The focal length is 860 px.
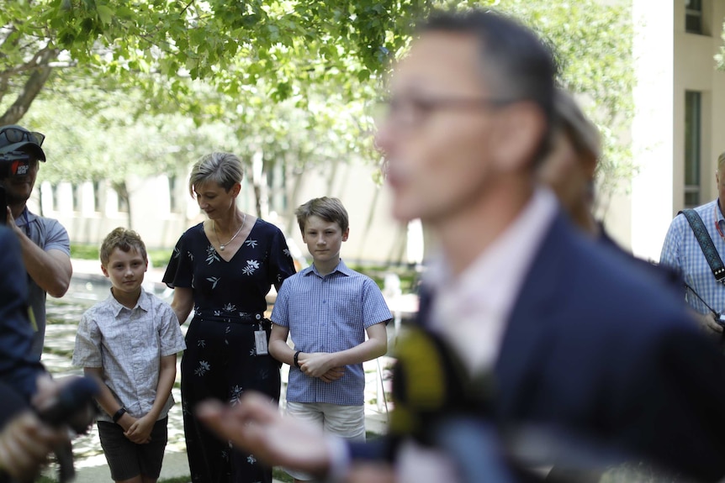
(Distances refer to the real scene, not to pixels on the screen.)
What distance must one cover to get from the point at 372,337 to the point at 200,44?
2941 mm

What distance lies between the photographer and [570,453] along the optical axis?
1050mm

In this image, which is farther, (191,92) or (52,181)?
(52,181)

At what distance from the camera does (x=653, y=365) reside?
1.02 meters

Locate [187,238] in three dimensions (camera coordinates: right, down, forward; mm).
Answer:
(-1036, -20, 5059)

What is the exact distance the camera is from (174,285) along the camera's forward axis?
511 centimetres

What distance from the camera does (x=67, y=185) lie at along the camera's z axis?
44.1 metres

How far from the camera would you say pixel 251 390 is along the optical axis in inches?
193

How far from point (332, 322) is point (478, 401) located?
12.1 feet

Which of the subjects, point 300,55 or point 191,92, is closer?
point 300,55

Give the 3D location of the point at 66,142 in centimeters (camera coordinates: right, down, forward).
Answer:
(-1108, -372, 3209)

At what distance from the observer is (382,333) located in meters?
4.77

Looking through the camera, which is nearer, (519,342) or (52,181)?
(519,342)

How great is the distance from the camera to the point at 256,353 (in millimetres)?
4891

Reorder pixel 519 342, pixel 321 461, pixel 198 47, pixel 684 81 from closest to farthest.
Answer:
pixel 519 342, pixel 321 461, pixel 198 47, pixel 684 81

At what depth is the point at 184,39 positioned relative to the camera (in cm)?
660

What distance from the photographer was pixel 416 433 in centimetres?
123

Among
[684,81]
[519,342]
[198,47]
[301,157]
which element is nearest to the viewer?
[519,342]

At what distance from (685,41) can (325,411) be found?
1676cm

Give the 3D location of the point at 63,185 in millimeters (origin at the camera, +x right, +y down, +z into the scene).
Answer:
(-15336, -2890, 43906)

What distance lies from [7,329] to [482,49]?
56.2 inches

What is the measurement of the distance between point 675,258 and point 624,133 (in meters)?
15.3

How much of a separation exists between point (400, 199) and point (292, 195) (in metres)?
31.7
